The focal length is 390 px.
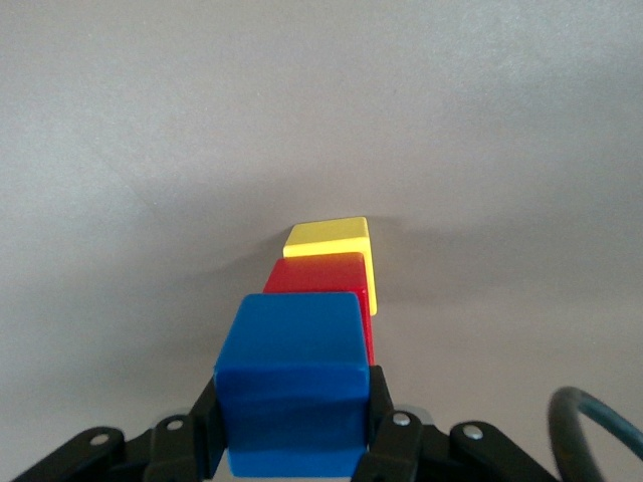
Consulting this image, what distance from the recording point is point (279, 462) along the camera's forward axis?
0.446ft

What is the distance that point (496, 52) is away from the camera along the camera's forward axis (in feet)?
0.74

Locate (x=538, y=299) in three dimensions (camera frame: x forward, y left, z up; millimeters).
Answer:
(272, -151, -40)

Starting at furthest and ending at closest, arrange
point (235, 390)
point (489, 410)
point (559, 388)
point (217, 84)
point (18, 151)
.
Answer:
point (489, 410) → point (559, 388) → point (18, 151) → point (217, 84) → point (235, 390)

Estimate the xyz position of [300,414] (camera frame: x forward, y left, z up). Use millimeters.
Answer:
(130, 8, -58)

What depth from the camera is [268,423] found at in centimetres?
13.1

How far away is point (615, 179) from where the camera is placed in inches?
9.57

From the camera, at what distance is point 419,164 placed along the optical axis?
0.814 ft

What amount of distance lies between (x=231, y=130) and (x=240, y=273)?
0.326 ft

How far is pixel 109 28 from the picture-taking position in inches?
9.20

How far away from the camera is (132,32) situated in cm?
23.3

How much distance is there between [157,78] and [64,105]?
0.07 meters

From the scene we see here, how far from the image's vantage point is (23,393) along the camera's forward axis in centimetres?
33.0

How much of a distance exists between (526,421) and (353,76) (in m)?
0.29

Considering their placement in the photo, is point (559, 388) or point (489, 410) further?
point (489, 410)

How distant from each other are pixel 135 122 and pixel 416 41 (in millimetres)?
182

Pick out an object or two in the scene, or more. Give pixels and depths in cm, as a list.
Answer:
- yellow block (327, 236): 22.9 cm
- red block (316, 274): 19.3 cm
- blue block (292, 373): 12.6 cm

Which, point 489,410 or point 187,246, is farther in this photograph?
point 489,410
